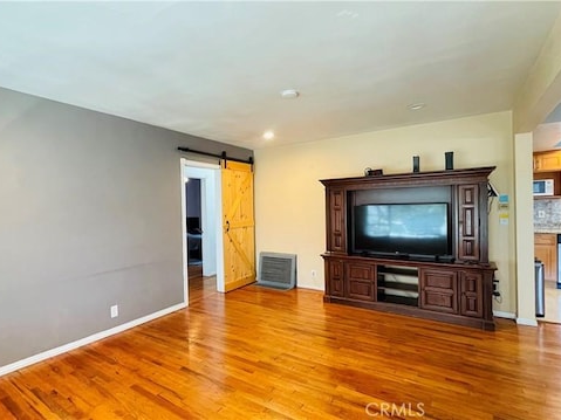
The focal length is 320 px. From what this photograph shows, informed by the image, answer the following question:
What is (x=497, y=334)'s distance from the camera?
3.75 m

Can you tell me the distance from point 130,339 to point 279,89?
119 inches

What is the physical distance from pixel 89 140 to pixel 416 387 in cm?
381

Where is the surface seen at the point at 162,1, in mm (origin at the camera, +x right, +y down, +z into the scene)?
(-633, -1108, 1654)

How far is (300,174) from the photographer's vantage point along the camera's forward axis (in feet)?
18.3

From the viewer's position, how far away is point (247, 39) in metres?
2.10

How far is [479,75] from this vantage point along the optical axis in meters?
2.97

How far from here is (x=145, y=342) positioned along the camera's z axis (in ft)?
10.8

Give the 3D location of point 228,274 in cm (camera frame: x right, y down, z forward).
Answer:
(-89, 109, 538)

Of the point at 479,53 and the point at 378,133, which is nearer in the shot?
the point at 479,53

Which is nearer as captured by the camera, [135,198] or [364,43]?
[364,43]

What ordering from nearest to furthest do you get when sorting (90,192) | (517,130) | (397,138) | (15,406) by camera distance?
(15,406)
(90,192)
(517,130)
(397,138)

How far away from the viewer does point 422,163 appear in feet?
15.3

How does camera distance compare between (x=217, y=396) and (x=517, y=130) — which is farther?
(x=517, y=130)

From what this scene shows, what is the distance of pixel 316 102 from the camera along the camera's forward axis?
3.46 m

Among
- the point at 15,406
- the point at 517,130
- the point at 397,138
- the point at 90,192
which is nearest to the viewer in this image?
the point at 15,406

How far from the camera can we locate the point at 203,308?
176 inches

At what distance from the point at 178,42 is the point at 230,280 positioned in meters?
4.05

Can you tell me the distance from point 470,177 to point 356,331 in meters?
2.22

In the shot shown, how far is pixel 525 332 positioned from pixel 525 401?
157 centimetres

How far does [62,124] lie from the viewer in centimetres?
304

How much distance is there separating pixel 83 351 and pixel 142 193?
184 centimetres

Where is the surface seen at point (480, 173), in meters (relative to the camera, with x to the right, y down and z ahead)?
(2.24, -0.41, 3.94)
